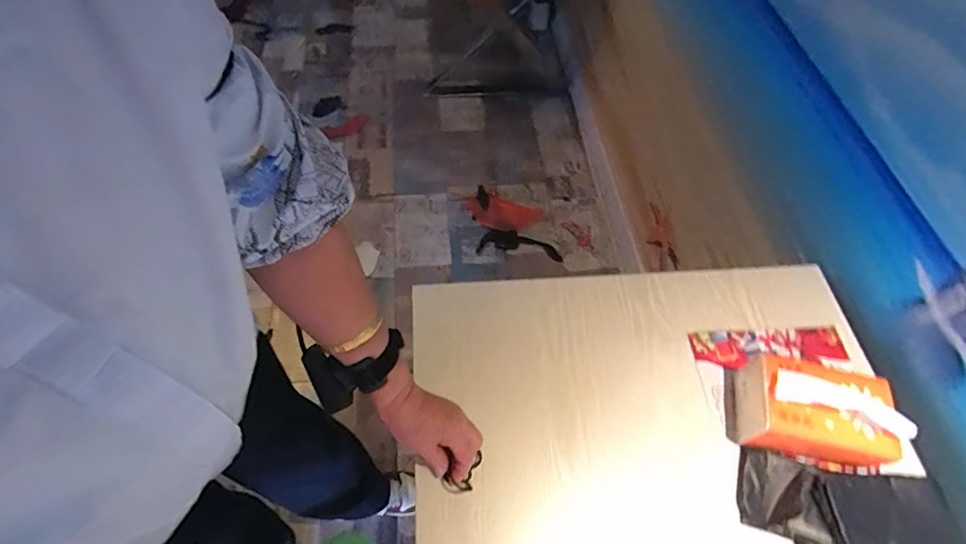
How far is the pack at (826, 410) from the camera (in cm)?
57.9
